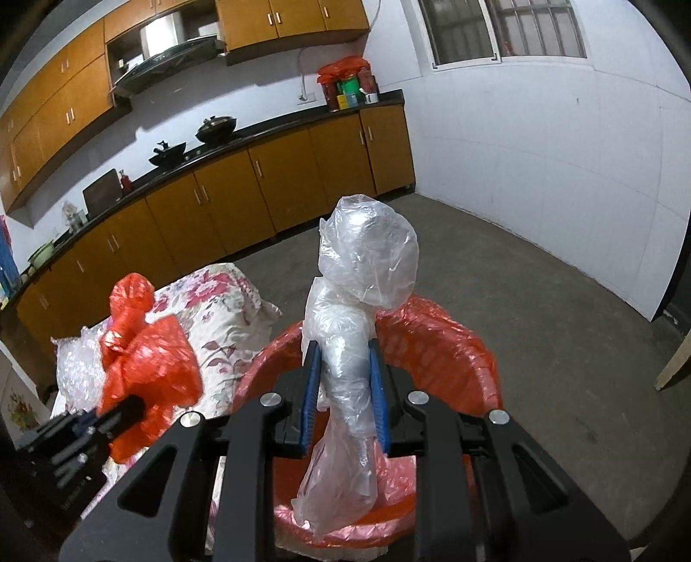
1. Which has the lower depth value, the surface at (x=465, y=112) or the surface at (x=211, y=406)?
the surface at (x=211, y=406)
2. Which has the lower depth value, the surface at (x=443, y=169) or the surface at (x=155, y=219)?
the surface at (x=155, y=219)
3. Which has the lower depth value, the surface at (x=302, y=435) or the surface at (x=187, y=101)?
the surface at (x=302, y=435)
